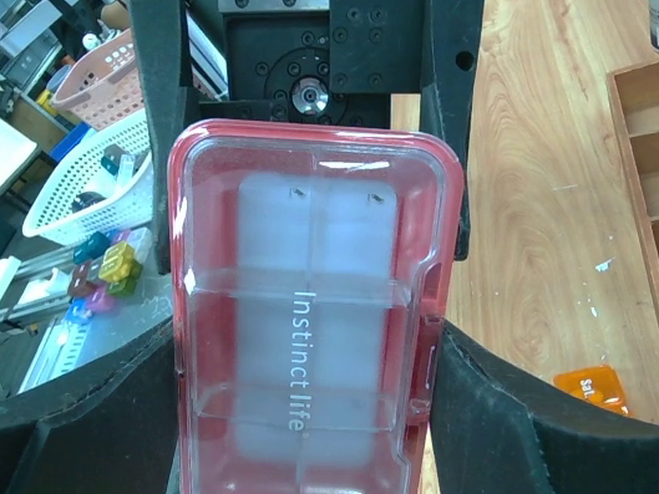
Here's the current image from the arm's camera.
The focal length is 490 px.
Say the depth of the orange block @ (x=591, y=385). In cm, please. 32 cm
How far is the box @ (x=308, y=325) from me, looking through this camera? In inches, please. 5 in
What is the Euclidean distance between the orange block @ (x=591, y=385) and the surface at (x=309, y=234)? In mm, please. 291 mm
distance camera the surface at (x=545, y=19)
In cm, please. 60 cm
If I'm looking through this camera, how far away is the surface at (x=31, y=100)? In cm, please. 390 cm
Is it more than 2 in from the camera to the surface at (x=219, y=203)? Yes
